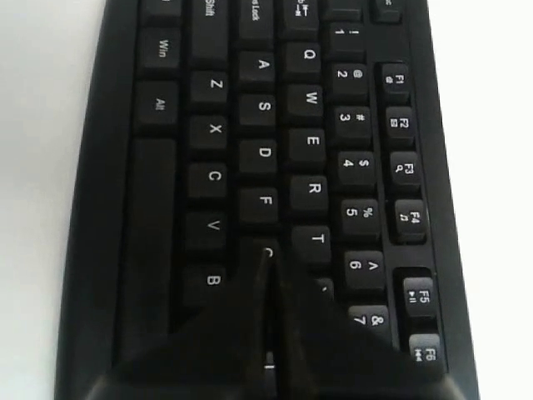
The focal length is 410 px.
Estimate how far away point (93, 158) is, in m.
0.154
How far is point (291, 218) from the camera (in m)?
0.152
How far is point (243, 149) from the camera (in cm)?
15.5
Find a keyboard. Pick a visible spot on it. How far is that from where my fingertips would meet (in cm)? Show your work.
Where the fingertips would meet: at (271, 298), depth ≈ 12.0 cm
Keyboard: at (272, 124), depth ≈ 15.8 cm
Ahead = object depth − fingertip depth = 15.8 − 12.0 = 3.8 cm
Right of the fingertips ≈ 0.1 cm
Down from the fingertips ≈ -5.6 cm
Total distance = √(ahead² + right² + down²) = √(3.8² + 0.1² + (-5.6)²) = 6.8 cm
